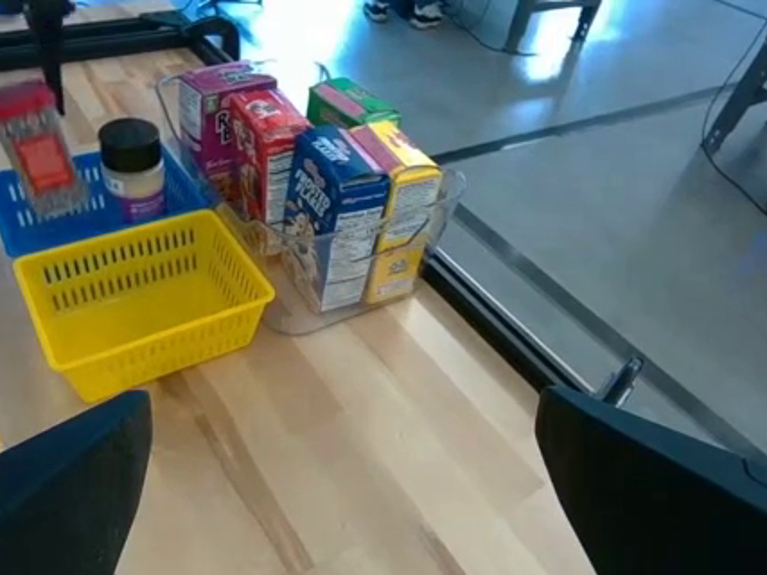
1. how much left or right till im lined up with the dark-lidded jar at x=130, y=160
left by 5 in
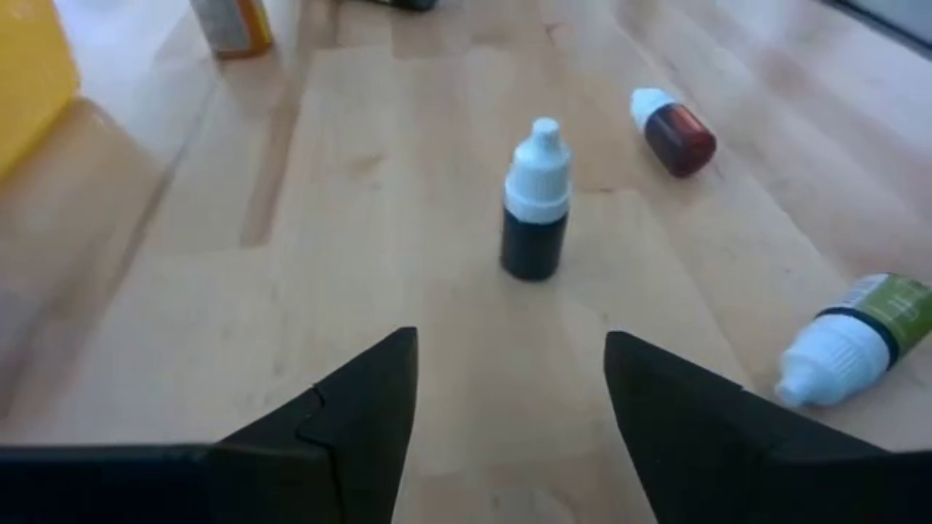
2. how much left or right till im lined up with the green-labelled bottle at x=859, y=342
right by 3 in
